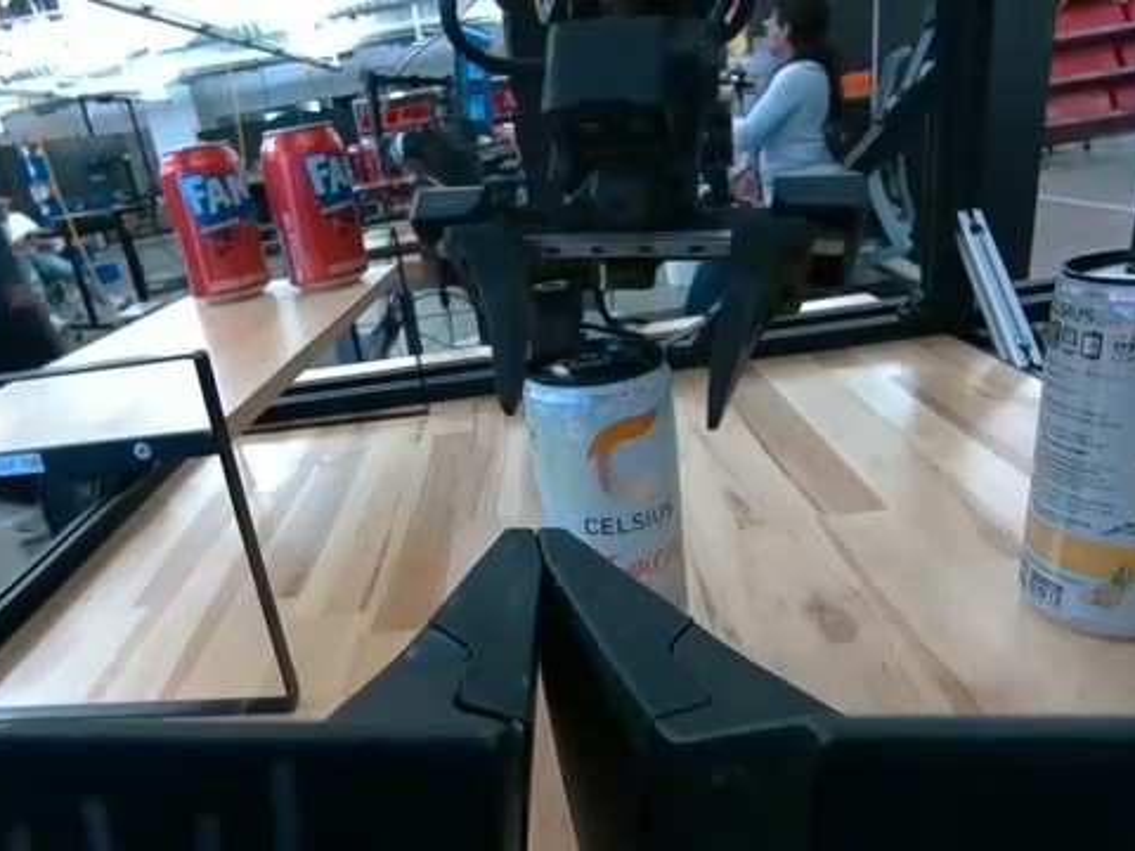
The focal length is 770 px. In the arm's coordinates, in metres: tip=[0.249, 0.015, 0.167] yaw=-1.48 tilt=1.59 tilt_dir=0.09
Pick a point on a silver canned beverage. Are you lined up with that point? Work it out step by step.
Silver canned beverage: pixel (1131, 410)
Spot straight below the gripper: below the picture
Offset right in the picture ≈ 0.230 m
Offset up in the picture ≈ 0.177 m
Picture right, in the arm's axes = (cos(yaw), sin(yaw)) = (cos(-1.48), sin(-1.48)) = (0.091, -0.996)
Picture up, in the arm's axes = (-sin(yaw), cos(yaw)) = (0.996, 0.091)
Move = offset right · picture right + offset up · picture up = 0.230 · (0.091, -0.996) + 0.177 · (0.996, 0.091) = (0.197, -0.213) m
New position = tip + move = (0.249, 0.015) + (0.197, -0.213) = (0.446, -0.198) m
Distance to move = √(0.197² + (-0.213)²) = 0.290 m
Lined up (within 0.02 m)? 0.290 ≥ 0.02, so no
